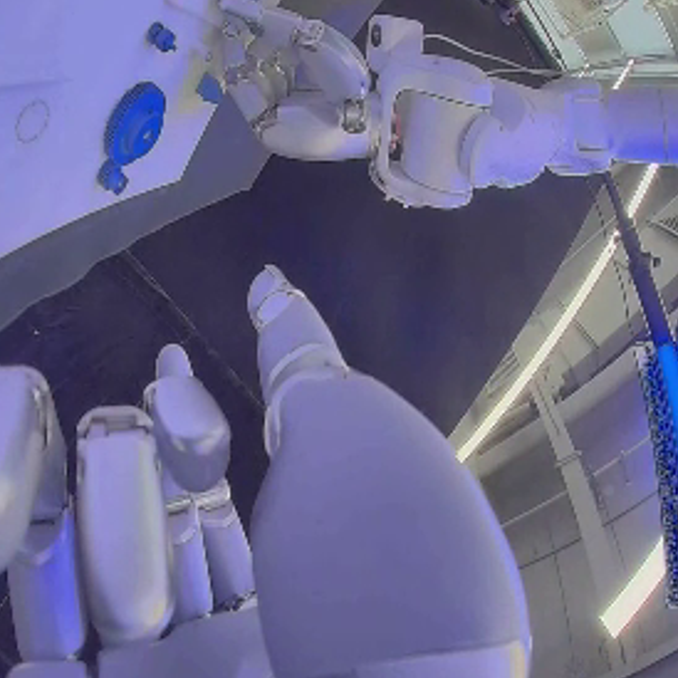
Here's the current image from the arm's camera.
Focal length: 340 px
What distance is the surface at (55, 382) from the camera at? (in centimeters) 53.4 cm
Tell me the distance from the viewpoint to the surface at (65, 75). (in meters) 0.134 m
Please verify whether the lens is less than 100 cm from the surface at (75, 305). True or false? true
